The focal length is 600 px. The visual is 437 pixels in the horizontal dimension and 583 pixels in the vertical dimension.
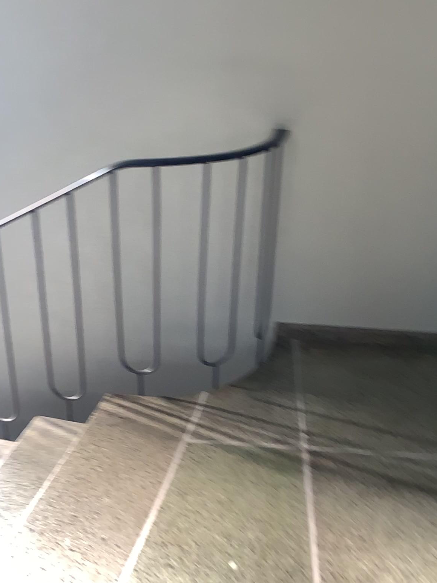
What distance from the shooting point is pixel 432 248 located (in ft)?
8.05

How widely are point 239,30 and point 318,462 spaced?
152 cm

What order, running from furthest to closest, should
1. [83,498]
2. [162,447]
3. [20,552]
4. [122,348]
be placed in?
[122,348], [162,447], [83,498], [20,552]

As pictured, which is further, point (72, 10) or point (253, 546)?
point (72, 10)

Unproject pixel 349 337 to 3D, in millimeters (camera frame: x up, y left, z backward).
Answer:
(-199, -577, -2663)

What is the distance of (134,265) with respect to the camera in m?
2.61

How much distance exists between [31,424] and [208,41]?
162 centimetres

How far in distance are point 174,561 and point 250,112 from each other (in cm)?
155

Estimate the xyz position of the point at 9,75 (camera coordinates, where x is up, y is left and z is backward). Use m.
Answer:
(0.82, 0.79, -2.27)

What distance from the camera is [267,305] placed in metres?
2.63

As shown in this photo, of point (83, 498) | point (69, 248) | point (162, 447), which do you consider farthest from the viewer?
point (69, 248)

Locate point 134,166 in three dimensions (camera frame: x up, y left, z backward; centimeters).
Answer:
(44, 30, -214)

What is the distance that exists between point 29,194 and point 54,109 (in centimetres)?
38

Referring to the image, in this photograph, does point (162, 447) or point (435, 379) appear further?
point (435, 379)

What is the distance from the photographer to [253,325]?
268 centimetres

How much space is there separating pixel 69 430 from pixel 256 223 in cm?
110

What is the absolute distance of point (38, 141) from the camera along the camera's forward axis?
238cm

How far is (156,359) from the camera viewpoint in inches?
111

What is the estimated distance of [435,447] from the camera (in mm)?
2092

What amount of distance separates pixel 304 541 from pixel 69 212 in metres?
1.57

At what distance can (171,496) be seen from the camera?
6.17 feet

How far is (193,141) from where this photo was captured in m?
2.35
